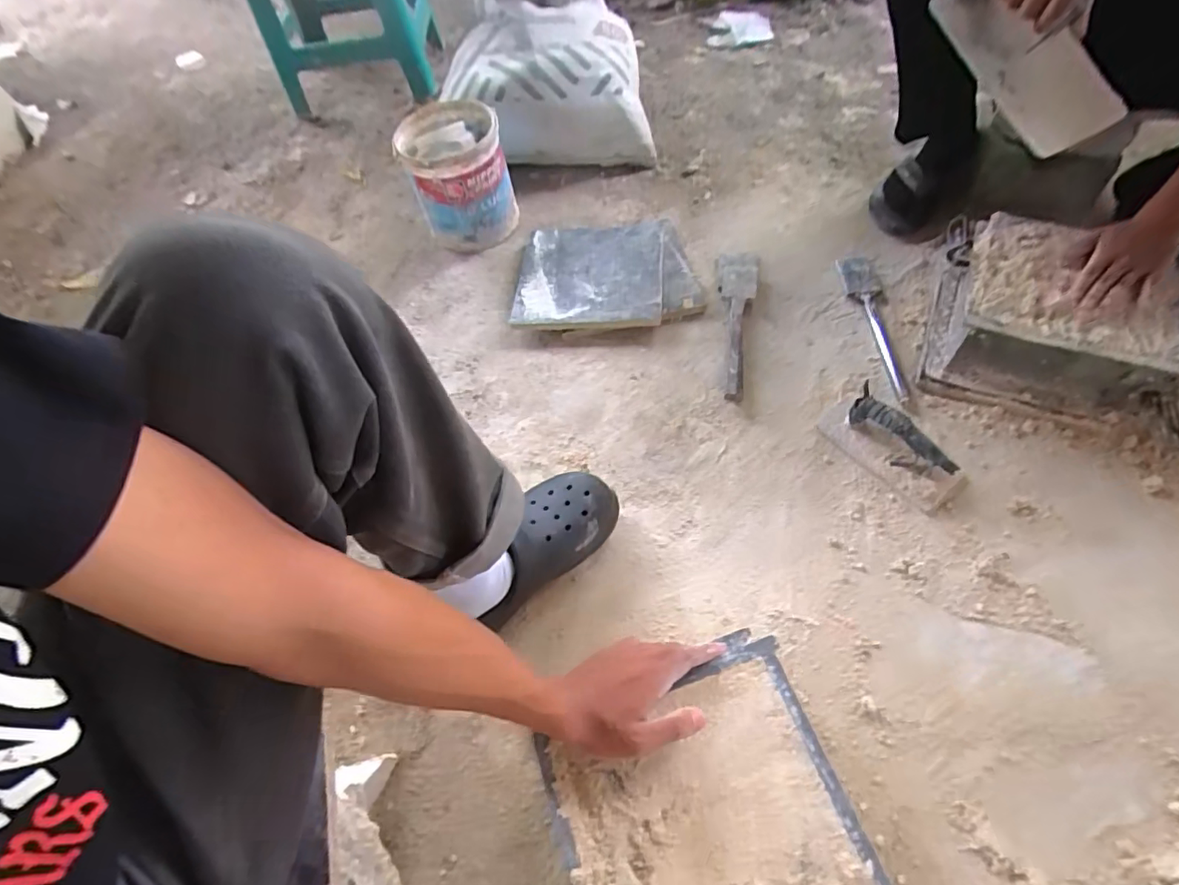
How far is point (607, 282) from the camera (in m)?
0.97
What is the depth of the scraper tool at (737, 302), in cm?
89.6
